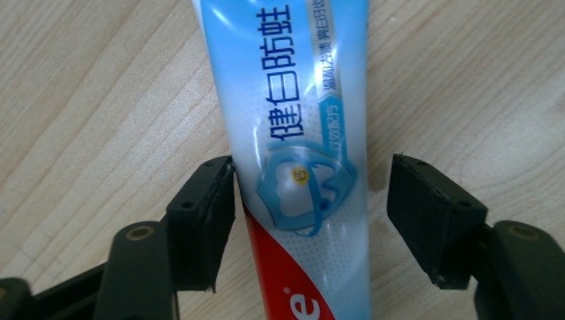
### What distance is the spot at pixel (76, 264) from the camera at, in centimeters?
About 13.5 cm.

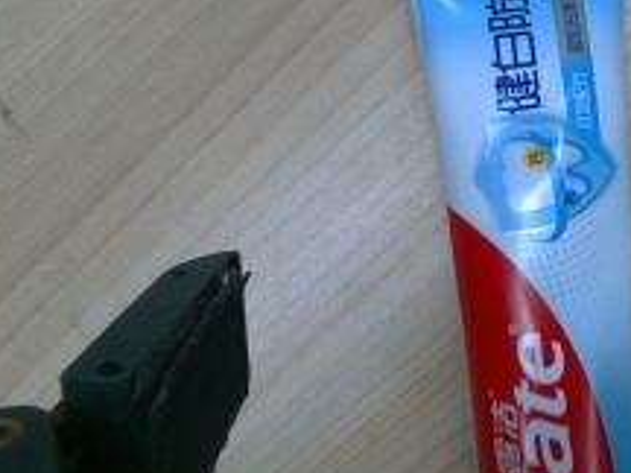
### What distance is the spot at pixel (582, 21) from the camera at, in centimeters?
About 14.5 cm.

